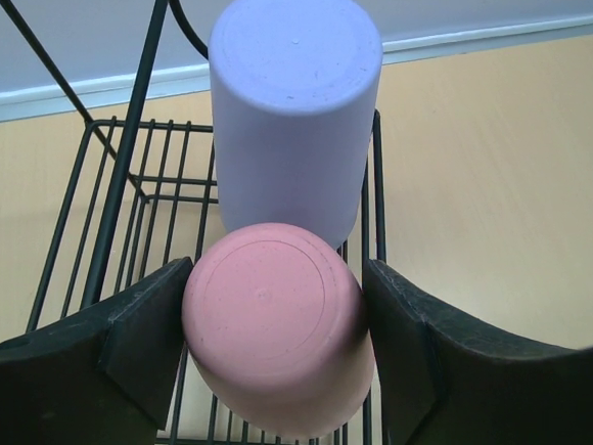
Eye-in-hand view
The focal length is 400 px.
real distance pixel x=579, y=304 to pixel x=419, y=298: 0.370 m
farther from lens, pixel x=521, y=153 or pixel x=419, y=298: pixel x=521, y=153
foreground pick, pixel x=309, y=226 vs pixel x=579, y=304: pixel x=309, y=226
